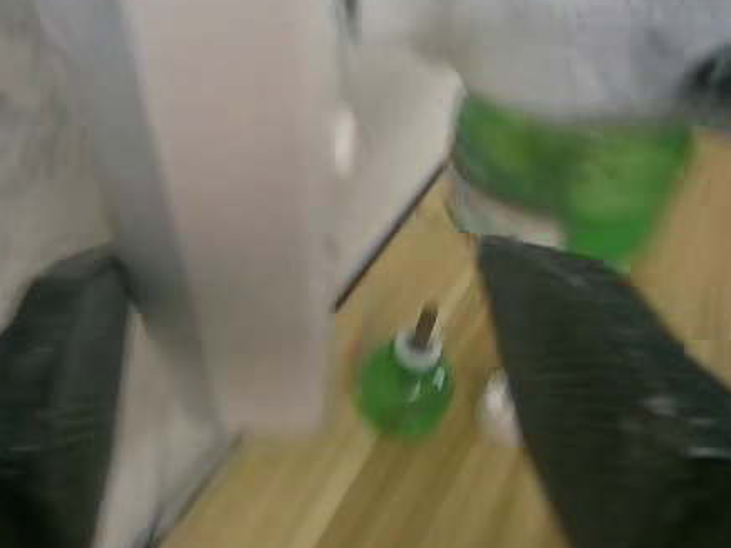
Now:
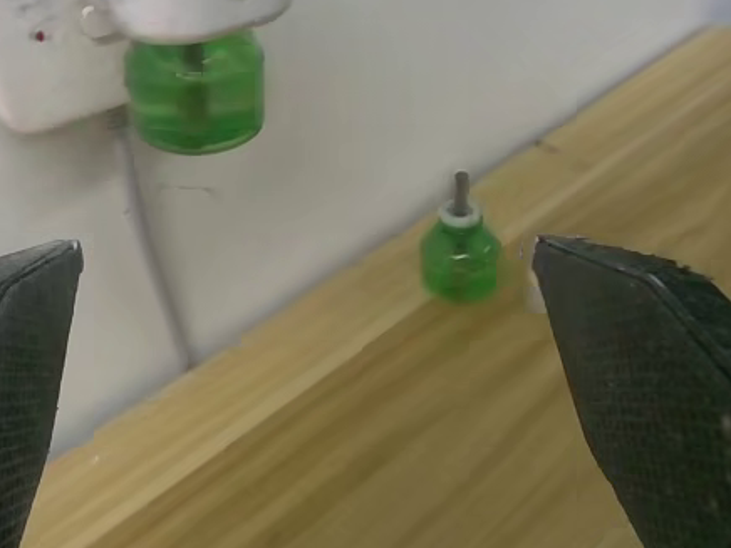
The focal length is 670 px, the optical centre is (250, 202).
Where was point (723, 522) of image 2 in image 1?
on the gripper
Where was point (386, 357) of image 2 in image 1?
[359, 539]
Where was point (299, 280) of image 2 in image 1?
[218, 442]
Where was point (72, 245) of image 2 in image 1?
on the gripper
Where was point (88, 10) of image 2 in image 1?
hidden
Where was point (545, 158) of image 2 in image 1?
[428, 225]
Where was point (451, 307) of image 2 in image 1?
[404, 446]
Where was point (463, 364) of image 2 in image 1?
[447, 528]
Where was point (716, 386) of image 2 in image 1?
on the gripper
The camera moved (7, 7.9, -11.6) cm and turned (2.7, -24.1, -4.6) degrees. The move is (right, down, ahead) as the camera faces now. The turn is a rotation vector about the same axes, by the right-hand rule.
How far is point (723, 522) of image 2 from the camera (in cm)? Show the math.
In image 1: it moves with the camera, so can't triangulate
Depth by eye ≈ 6.3 cm
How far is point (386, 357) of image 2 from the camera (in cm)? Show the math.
In image 1: (359, 539)
Lens distortion: small
With the camera's turn undone = (359, 539) rotated by (-2.7, 24.1, 4.6) degrees = (661, 665)
Shift in y = 665 - 357 = 308 px
Pixels from centre = 665 - 202 = 463 px
Depth = (focal length · move down - pixels from centre · move ahead) / shift = (670 · 7.9 - 463 · (-11.6)) / 308 = (5293 - (-5370.8)) / 308 = 10663.8 / 308 = 34.6 cm
